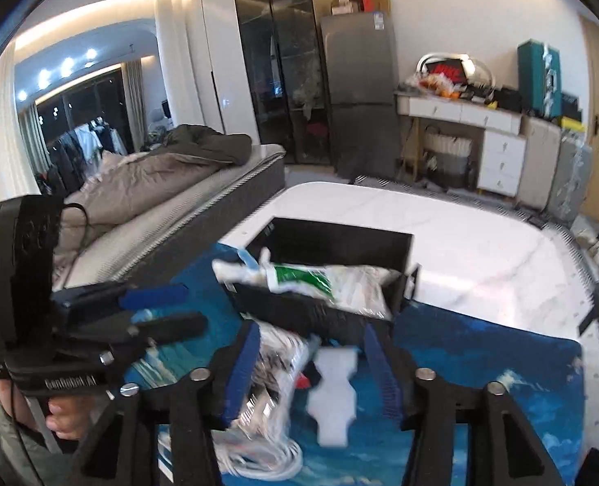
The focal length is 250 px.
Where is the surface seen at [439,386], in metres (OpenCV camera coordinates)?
(0.043, 0.044, 0.059)

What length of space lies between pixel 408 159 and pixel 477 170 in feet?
2.010

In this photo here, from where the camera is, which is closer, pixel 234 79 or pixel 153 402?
pixel 153 402

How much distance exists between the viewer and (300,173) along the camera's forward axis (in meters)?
2.183

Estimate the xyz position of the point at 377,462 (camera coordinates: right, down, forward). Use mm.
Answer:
(53, 152, 117)

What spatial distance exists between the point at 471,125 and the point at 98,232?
226.9cm

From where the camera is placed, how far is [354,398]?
16.4 cm

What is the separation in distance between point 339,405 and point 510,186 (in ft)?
6.487

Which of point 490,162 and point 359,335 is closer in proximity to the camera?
point 359,335

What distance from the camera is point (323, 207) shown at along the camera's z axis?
442 mm

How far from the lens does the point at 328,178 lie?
6.576 feet

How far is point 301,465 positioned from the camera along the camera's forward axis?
0.415ft

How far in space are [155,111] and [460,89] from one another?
3.519 metres

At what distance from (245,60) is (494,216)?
235.7cm

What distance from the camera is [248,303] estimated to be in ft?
0.690

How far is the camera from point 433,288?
0.251 m

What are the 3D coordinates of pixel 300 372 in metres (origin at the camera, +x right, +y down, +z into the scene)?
(0.000, 0.109, 0.191)

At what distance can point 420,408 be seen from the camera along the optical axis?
0.055 m

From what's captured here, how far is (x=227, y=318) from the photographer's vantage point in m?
0.262

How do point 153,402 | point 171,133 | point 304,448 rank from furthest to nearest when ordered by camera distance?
point 171,133 > point 304,448 > point 153,402

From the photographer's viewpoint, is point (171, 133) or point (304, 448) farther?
point (171, 133)

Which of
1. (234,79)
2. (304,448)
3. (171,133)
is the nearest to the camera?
(304,448)

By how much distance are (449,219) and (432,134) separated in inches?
65.79
